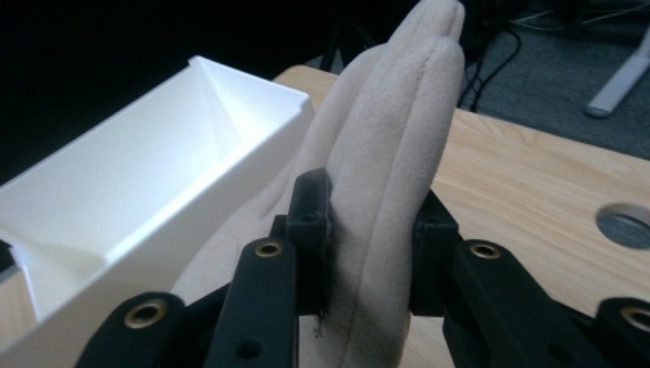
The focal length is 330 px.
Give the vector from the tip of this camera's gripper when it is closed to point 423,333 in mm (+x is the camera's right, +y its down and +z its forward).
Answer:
(74, 118, 163)

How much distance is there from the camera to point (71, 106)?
0.60 metres

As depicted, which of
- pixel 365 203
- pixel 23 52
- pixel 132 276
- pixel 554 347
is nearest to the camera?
pixel 554 347

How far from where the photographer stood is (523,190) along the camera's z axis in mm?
340

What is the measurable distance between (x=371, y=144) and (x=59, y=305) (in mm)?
245

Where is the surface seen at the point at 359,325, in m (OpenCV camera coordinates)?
(0.009, 0.035, 0.081)

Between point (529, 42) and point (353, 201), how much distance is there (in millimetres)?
1898

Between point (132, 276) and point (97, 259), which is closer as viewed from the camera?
point (132, 276)

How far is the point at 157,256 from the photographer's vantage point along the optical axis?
24.5 centimetres

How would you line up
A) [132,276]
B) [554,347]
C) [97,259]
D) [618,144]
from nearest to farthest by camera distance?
[554,347] < [132,276] < [97,259] < [618,144]

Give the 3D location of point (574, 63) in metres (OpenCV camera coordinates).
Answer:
(1.059, -0.509, 1.402)

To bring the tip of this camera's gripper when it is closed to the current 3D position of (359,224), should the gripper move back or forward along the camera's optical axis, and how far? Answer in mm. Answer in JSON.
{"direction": "back", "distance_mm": 31}

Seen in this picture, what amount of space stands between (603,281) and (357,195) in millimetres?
296

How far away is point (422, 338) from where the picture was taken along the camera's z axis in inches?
10.78

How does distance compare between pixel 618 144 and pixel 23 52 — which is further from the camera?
pixel 618 144

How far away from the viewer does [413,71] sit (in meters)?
0.08

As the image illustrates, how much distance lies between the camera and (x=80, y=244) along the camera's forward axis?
398 mm

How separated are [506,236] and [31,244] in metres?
0.49

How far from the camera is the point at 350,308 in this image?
8.1cm

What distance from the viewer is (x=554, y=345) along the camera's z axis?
47 millimetres

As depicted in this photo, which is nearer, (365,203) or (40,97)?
(365,203)

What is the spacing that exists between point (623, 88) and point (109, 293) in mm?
1607

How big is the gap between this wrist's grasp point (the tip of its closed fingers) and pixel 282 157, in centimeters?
18.3

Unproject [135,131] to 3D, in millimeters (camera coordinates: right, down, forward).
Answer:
(-226, -63, 397)

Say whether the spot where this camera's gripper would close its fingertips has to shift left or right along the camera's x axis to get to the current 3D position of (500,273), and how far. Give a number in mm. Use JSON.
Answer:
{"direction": "right", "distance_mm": 25}

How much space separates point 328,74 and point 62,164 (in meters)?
0.41

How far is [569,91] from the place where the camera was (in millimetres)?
1305
